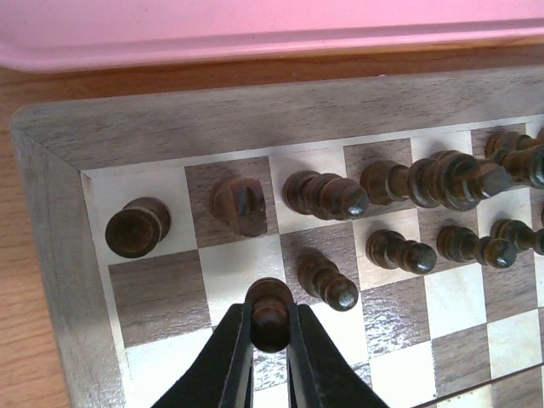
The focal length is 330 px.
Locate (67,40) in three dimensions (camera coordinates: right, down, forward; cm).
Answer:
(-7.7, -6.3, 12.5)

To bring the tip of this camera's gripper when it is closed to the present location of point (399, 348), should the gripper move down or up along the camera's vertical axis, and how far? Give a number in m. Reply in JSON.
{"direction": "down", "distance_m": 0.027}

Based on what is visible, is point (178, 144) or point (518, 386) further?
point (518, 386)

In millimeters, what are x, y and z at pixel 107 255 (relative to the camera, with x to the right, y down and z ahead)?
(-55, 17, 113)

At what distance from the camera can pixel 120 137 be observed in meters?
0.111

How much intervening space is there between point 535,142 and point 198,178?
13.4 cm

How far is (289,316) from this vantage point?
0.086 meters

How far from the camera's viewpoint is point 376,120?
13.3 cm

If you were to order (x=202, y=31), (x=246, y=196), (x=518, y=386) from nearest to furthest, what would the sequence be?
(x=246, y=196), (x=202, y=31), (x=518, y=386)

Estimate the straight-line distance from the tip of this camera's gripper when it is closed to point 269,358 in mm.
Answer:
42

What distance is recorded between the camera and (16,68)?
0.113 meters

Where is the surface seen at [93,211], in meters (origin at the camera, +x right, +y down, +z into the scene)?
(-0.059, 0.002, 0.111)

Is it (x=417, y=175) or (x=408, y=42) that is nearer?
(x=417, y=175)

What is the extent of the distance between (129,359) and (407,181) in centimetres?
11.2

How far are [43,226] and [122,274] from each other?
2.9cm

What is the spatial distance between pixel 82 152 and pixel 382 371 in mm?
144

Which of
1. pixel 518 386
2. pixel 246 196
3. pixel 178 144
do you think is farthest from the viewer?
pixel 518 386

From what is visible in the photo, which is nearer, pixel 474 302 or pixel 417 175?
pixel 417 175

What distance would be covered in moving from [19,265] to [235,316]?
0.101 m

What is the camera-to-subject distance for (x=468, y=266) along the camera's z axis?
148mm

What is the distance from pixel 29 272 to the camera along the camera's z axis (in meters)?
0.130

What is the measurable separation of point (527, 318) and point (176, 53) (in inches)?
7.77

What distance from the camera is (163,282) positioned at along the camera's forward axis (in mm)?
118

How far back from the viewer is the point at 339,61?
6.05 inches

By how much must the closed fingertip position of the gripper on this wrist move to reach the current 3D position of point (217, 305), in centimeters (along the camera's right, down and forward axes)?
(-2.0, 0.2, 2.7)

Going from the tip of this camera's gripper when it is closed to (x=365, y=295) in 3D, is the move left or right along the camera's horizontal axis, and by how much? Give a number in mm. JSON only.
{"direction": "right", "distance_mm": 39}

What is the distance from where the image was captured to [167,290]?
0.387 feet
